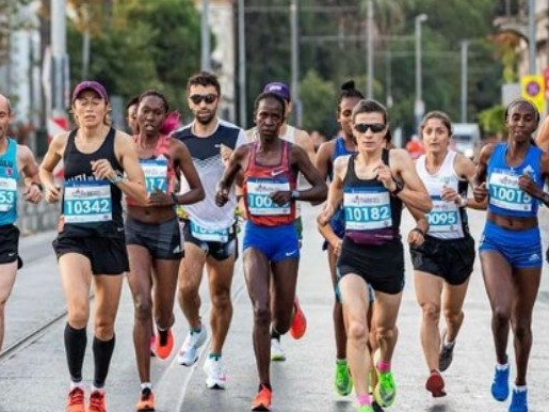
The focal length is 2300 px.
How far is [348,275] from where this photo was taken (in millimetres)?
12125

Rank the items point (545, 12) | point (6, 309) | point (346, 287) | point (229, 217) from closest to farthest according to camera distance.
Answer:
point (346, 287), point (229, 217), point (6, 309), point (545, 12)

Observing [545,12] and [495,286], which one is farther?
[545,12]

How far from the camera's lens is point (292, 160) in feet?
43.2

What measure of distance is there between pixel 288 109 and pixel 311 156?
1555mm

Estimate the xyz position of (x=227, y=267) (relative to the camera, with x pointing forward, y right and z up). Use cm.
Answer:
(1421, -29, -38)

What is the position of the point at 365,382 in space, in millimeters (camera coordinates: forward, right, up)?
(11747, 462, -901)

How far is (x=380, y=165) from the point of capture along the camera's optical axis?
12.1 metres

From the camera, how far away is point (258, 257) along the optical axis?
13140 millimetres

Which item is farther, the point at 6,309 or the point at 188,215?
the point at 6,309

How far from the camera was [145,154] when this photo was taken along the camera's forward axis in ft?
44.2

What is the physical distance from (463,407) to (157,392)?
188 centimetres

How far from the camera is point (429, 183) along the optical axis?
13.6 metres

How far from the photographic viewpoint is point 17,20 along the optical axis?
7683 cm

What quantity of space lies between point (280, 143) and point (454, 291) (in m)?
1.40

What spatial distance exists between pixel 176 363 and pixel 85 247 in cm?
316

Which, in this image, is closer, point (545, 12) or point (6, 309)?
point (6, 309)

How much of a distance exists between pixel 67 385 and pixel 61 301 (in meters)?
8.27

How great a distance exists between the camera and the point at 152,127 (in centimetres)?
1333

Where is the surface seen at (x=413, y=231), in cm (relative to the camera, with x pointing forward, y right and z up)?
(1232, 74, -13)

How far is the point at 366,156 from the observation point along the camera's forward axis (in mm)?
12187

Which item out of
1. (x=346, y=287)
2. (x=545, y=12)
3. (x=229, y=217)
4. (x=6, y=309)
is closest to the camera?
(x=346, y=287)

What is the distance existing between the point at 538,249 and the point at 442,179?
105cm
